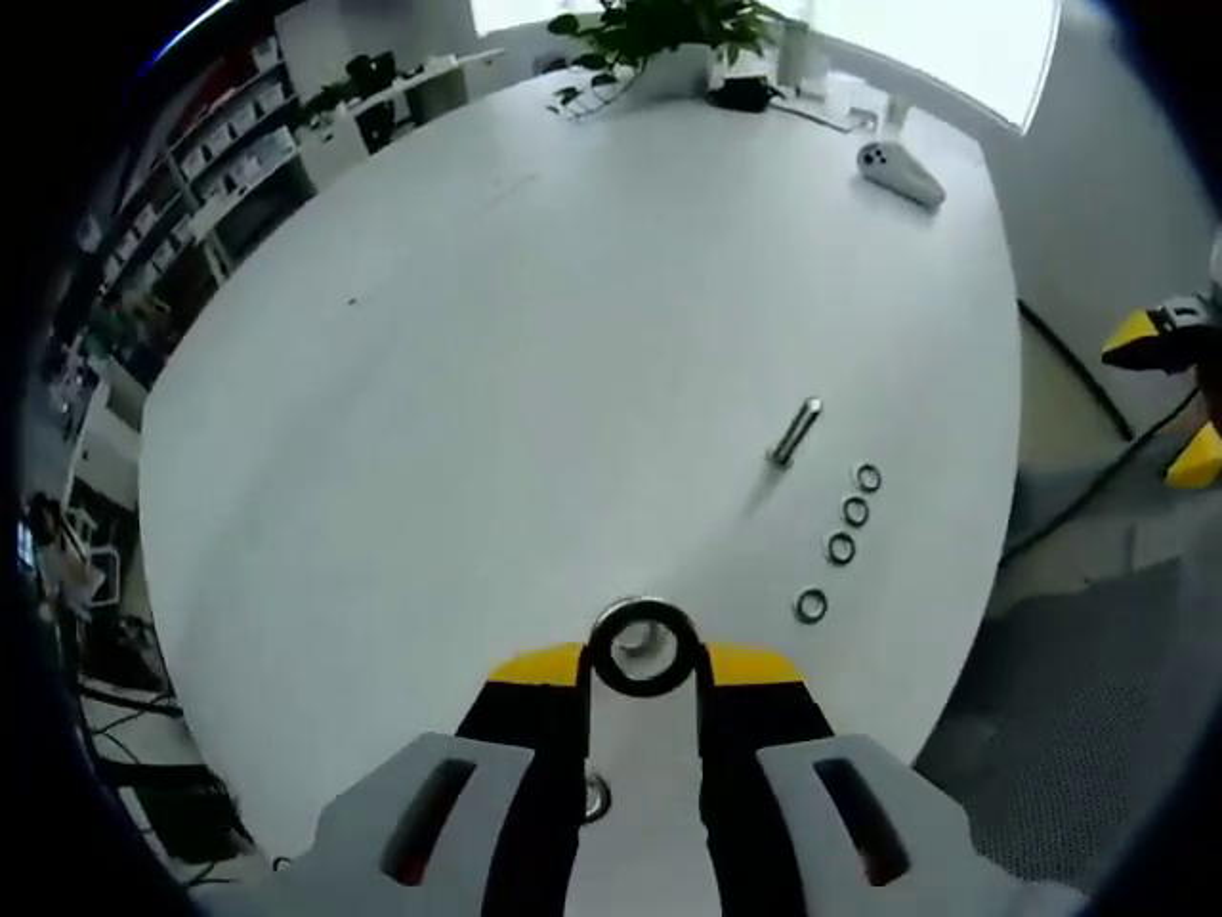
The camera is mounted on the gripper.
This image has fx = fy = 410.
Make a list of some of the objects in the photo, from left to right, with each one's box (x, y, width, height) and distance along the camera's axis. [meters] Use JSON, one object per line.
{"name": "black object", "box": [586, 598, 115, 99], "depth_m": 0.130}
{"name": "metal bolt", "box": [766, 397, 55, 71], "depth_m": 0.216}
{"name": "white game controller", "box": [857, 141, 88, 69], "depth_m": 0.345}

